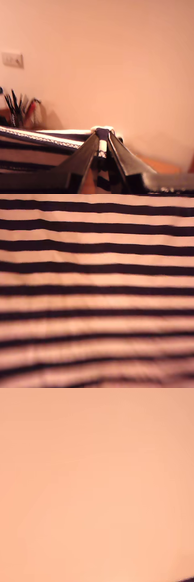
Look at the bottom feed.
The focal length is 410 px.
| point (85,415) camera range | 97cm |
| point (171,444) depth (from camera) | 107cm |
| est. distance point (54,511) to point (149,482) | 26cm |
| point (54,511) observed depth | 98cm |
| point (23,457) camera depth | 93cm |
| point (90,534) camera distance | 103cm |
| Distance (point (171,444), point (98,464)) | 20cm |
